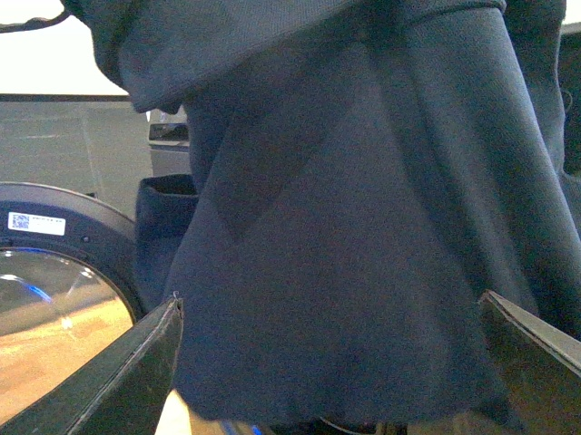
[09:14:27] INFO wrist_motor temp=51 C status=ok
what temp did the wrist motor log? 51 C
Which is more close to camera, point (35,217) or point (364,124)? Tell me briefly. Point (364,124) is closer.
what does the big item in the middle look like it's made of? soft woven fabric
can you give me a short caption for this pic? navy cloth draped in front of the camera
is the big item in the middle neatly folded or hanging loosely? it's hanging loosely.
